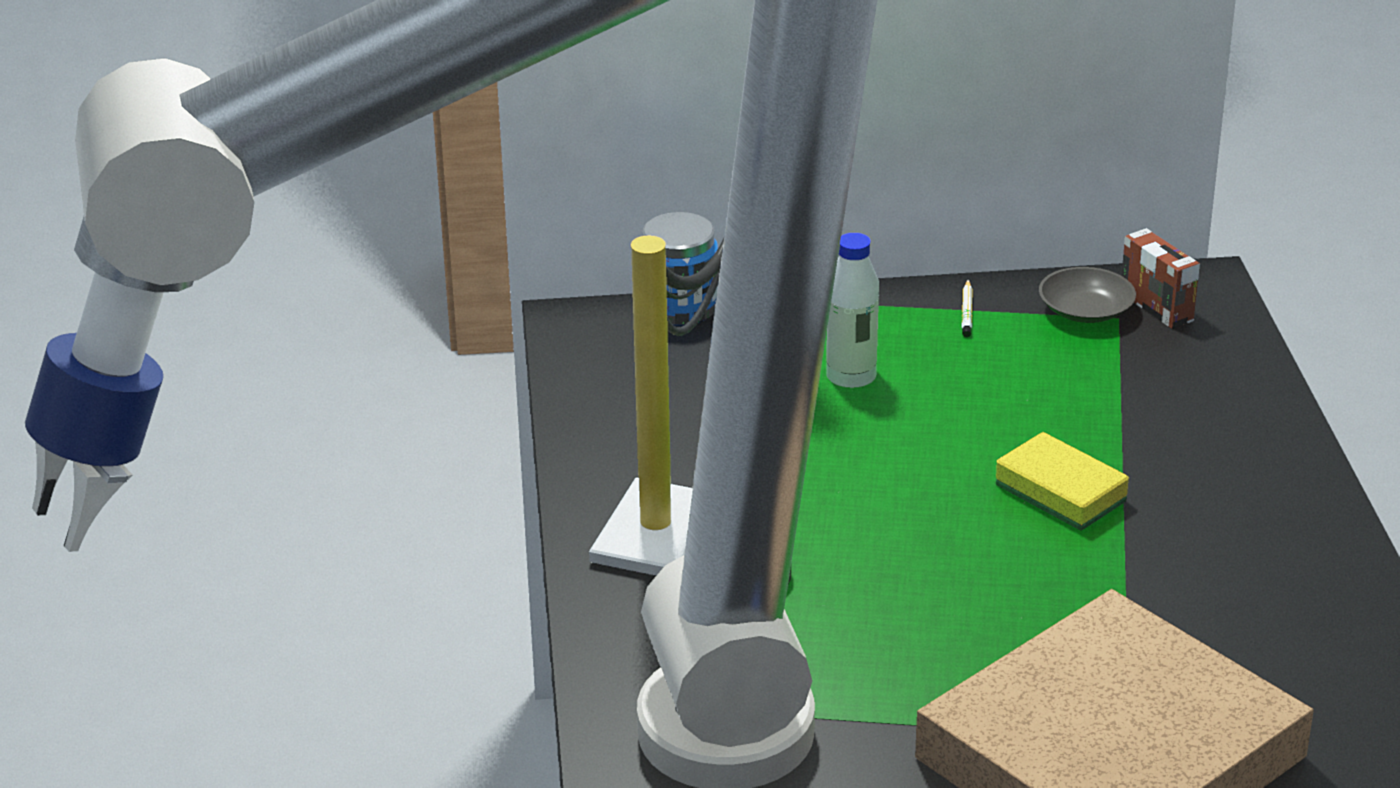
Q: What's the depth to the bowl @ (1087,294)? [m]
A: about 2.67 meters
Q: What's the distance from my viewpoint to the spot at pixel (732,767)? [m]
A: about 2.04 meters
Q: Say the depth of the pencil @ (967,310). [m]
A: about 2.64 meters
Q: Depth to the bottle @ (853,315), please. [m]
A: about 2.49 meters
